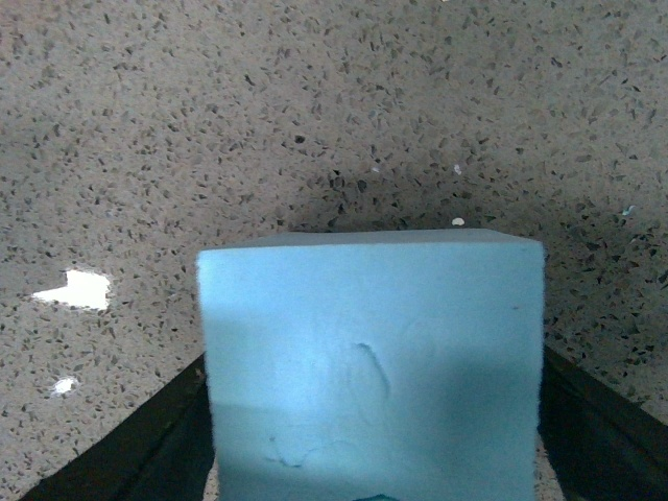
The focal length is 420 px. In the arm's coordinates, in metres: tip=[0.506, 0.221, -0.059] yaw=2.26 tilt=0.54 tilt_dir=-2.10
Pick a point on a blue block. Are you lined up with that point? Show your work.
Blue block: pixel (374, 359)
Where the gripper would land: (367, 348)
Offset right in the image ≈ 0.005 m
Offset up in the image ≈ 0.006 m (measured parallel to the ground, though from here the point appears below the landing spot)
Image right, in the arm's axes = (cos(yaw), sin(yaw)) = (cos(2.26), sin(2.26)) = (-0.636, 0.772)
Image up, in the arm's axes = (-sin(yaw), cos(yaw)) = (-0.772, -0.636)
Move = offset right × image right + offset up × image up = 0.005 × (-0.636, 0.772) + 0.006 × (-0.772, -0.636) = (-0.008, 0.000) m
Goal = tip + move = (0.506, 0.221) + (-0.008, 0.000) = (0.498, 0.221) m
Length of the move = √((-0.008)² + 0.000²) = 0.008 m
Lined up (within 0.02 m)? 0.008 < 0.02, so yes
